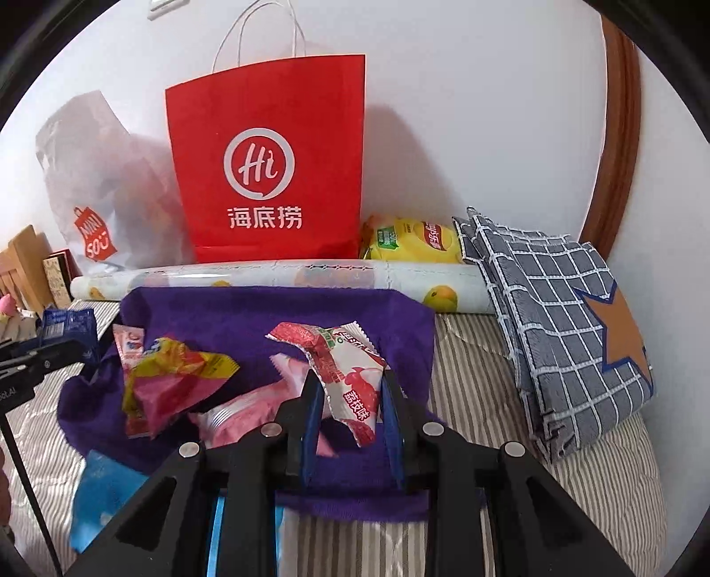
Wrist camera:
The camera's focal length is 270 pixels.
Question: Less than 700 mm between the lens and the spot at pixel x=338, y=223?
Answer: Yes

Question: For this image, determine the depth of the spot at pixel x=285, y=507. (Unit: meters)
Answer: 0.119 m, roughly.

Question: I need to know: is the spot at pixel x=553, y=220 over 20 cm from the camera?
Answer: Yes

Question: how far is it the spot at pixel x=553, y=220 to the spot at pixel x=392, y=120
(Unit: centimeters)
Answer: About 34.6 cm apart.

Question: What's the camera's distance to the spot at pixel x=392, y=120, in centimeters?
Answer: 31.9 cm or so.

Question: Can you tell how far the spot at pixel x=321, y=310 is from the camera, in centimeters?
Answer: 28.5 cm or so.

